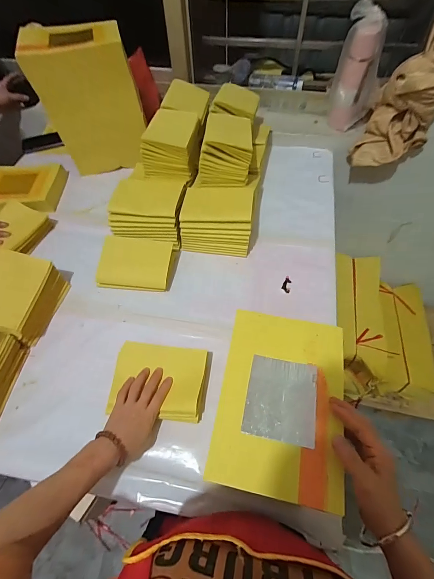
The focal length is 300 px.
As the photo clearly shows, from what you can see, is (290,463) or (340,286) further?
(340,286)

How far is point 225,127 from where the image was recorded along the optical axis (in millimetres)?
749

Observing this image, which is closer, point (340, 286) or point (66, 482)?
point (66, 482)

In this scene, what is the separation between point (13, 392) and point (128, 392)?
248 mm

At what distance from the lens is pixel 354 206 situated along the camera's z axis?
4.486 ft

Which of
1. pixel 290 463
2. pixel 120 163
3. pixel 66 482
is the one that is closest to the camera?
pixel 290 463

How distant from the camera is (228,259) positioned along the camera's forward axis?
29.45 inches

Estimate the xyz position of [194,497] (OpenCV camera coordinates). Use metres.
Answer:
(-0.036, 0.334, 0.487)

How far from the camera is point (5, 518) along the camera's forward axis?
341mm

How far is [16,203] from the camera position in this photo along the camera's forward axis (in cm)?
82.8

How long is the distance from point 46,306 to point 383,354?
1.063 metres

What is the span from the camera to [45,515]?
364 millimetres

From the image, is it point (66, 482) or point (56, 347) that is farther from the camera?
point (56, 347)

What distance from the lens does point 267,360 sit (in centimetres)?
42.5

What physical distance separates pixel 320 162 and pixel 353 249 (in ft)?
2.061

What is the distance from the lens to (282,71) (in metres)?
1.106

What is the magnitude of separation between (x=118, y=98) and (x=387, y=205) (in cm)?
116.6

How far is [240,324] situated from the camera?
45.1cm

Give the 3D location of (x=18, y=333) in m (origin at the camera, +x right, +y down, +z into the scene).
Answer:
(-0.393, 0.086, 0.601)

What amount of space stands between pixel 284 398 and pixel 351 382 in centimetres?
90.6

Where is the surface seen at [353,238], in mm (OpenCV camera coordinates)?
(636, -237, 1414)

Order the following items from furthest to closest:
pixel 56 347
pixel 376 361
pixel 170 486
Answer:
pixel 376 361 > pixel 56 347 > pixel 170 486

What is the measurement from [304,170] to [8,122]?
3.829ft
